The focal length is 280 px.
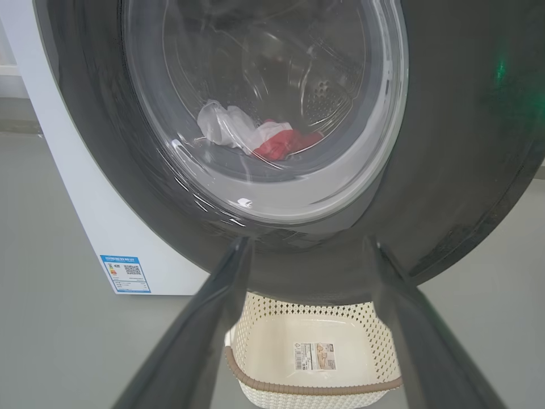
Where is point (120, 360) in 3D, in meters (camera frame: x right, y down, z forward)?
(-0.280, 0.289, 0.522)

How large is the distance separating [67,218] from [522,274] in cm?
134.8

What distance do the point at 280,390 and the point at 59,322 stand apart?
19.74 inches

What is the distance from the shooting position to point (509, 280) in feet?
2.271

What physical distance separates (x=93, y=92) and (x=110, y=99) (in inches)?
0.69

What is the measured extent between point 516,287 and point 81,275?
1.137m

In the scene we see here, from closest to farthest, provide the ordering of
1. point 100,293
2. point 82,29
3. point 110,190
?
point 82,29 < point 110,190 < point 100,293

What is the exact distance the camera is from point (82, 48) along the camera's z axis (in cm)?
32.2

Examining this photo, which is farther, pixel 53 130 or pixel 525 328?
pixel 525 328

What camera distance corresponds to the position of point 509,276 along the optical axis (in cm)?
70.7

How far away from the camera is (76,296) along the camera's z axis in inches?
25.16

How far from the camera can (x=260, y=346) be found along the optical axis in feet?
1.779

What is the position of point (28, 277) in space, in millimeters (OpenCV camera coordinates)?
(-563, 170, 681)

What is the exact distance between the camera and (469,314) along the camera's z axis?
1.977ft

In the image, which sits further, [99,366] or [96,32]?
[99,366]

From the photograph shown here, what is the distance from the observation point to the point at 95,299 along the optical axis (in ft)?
2.072

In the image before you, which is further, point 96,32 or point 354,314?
point 354,314

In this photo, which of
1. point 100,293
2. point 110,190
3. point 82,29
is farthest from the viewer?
point 100,293

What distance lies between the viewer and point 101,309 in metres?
0.613

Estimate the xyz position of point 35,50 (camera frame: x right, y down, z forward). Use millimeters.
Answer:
(-277, -181, 351)

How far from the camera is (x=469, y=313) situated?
0.605 m

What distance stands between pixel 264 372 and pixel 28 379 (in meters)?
0.408

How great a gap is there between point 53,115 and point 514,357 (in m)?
0.941
